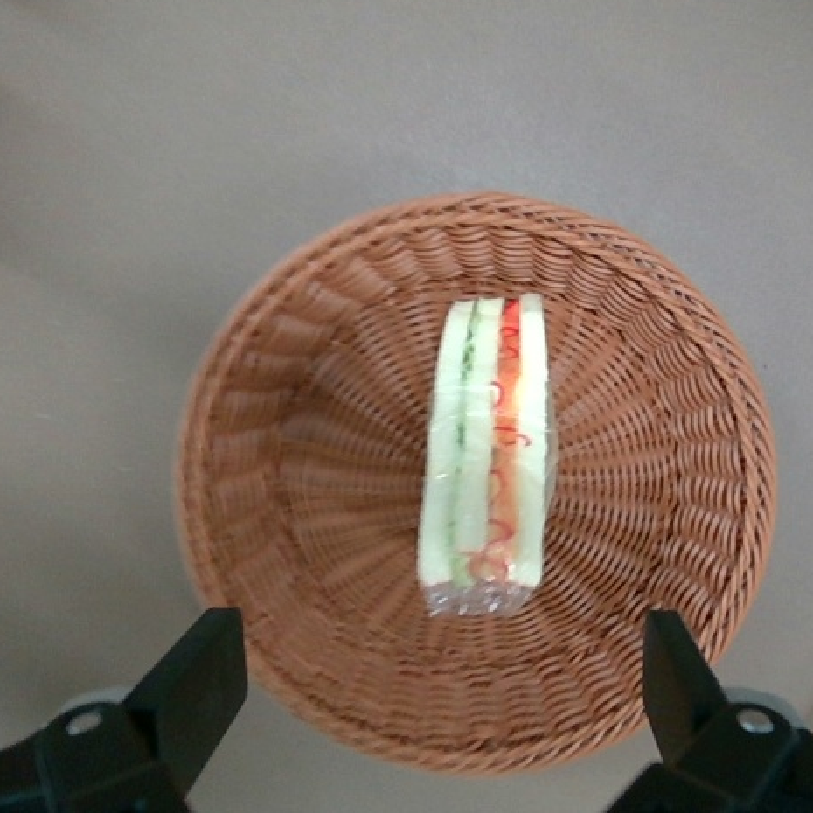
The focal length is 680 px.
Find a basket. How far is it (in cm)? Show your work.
Position in the image: (296, 479)
Edge pixels: (313, 243), (643, 720)
Size in pixels = √((643 - 313)² + (720 - 243)²) = 580 px
Actual size ≈ 28.7 cm
Distance = focal length × actual size / size in pixels = 680 × 28.7 / 580 = 33.6 cm
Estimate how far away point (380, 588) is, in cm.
37.9
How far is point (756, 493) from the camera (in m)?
0.324
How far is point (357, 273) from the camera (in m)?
0.330
